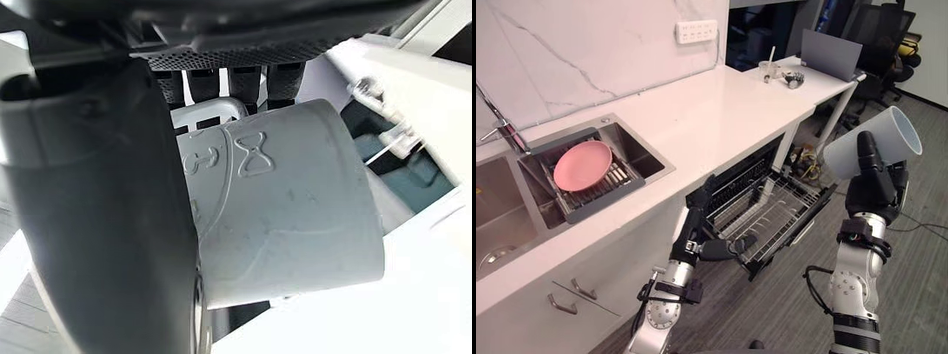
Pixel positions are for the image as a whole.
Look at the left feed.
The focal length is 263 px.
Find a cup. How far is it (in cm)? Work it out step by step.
Location: (286, 189)
Opposite edges: (266, 112), (299, 293)
Apparent size = √((299 - 266)² + (293 - 112)²) = 184 px
Actual size ≈ 6.2 cm
Distance from the camera = focal length · actual size / apparent size = 263 · 6.2 / 184 = 8.9 cm
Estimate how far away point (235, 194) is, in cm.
8.5
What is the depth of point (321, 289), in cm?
8.3
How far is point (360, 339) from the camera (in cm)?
80.1
